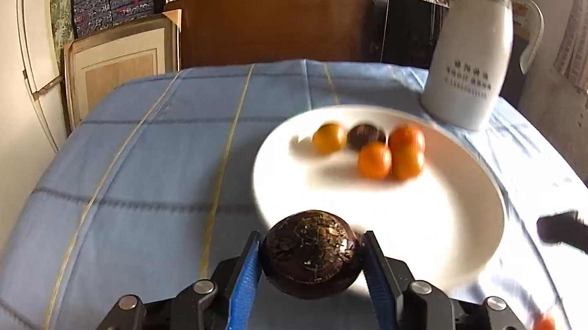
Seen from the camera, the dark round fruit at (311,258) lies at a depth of 9.9 cm.
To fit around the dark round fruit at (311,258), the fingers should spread 4.3 cm.
